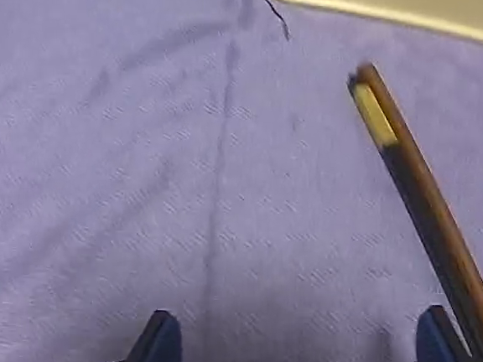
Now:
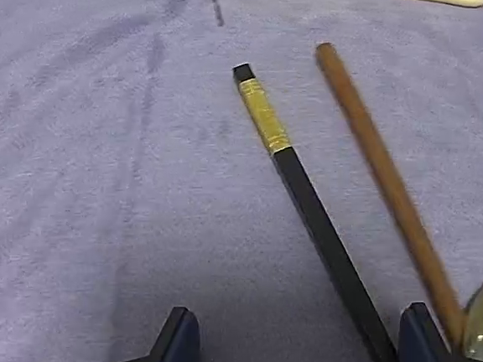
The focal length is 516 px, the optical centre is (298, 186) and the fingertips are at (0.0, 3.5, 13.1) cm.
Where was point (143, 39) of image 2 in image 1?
[220, 42]
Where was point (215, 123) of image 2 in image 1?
[286, 118]
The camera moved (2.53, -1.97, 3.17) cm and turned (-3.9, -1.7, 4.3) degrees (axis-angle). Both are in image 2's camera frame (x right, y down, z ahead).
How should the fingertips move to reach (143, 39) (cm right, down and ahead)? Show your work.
Same point in image 1: (220, 42)
Lens distortion: too large to triangulate
Depth by eye ≈ 18.7 cm
Right of the camera ≈ -6.0 cm
Down from the camera ≈ -5.7 cm
Offset = (right, down, depth) - fingertips = (-6.0, -5.7, 18.7) - (0.0, 3.5, 13.1) = (-6.0, -9.2, 5.6) cm
Is that point where the fingertips would close? no
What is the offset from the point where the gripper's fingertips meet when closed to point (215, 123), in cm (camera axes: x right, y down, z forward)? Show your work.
Same point in image 1: (286, 118)
Lens distortion: small
Corrected for the turn = (286, 118) rotated by (3.9, 1.7, -4.3) degrees = (295, 82)
Disparity in x = 295 - 215 = 80 px
Pixels from centre = 295 - 298 = -3 px
Depth = (focal length × move right - pixels from centre × move ahead) / disparity = (516 × 2.53 - (-3) × 3.17) / 80 = (1305.48 - (-9.51)) / 80 = 1314.99 / 80 = 16.4 cm
Right of the camera = (x - centre x) × depth / focal length = (215 - 298) × 16.4 / 516 = -2.6 cm
Down from the camera = (y - centre y) × depth / focal length = (123 - 186) × 16.4 / 516 = -2.0 cm
Offset = (right, down, depth) - fingertips = (-2.6, -2.0, 16.4) - (0.0, 3.5, 13.1) = (-2.6, -5.5, 3.3) cm
Is that point where the fingertips would close? no
